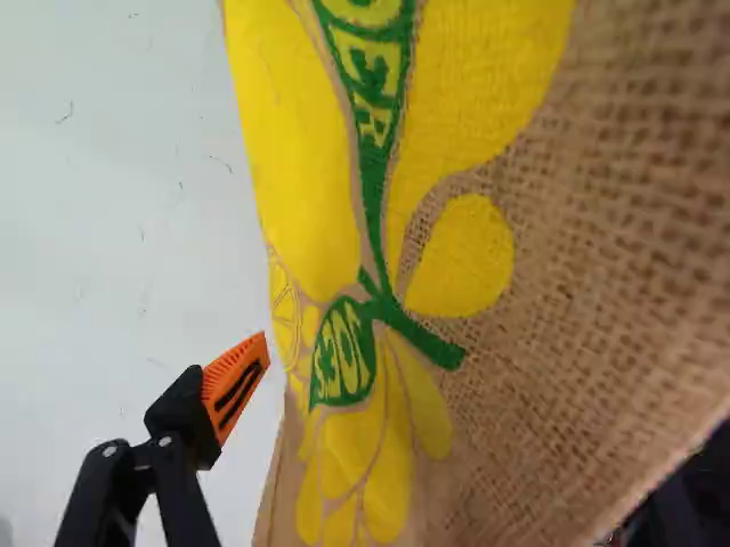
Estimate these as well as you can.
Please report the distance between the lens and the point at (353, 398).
Approximately 0.145 m

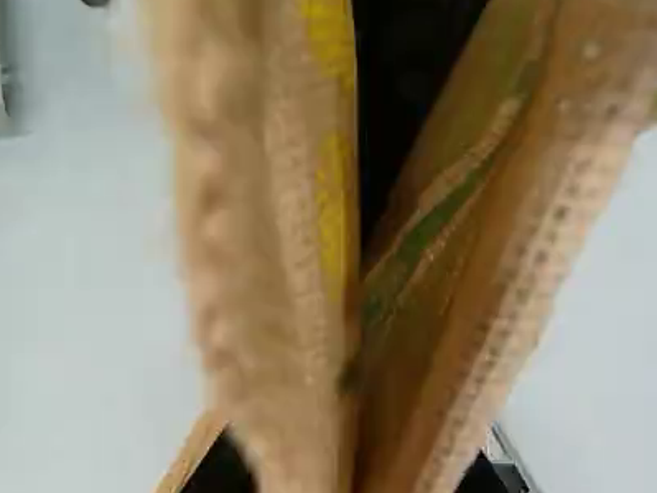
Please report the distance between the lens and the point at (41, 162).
Approximately 1.110 m

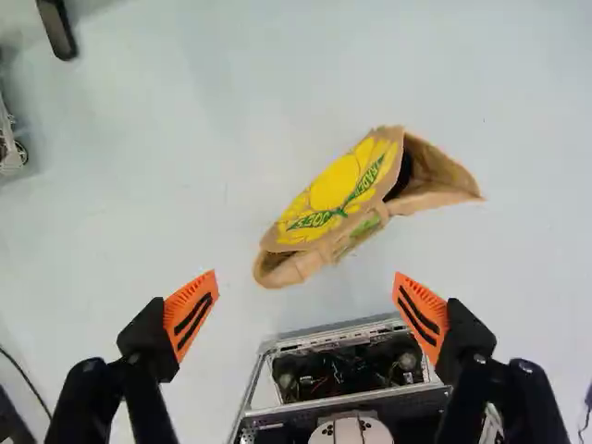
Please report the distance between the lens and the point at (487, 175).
Approximately 0.685 m

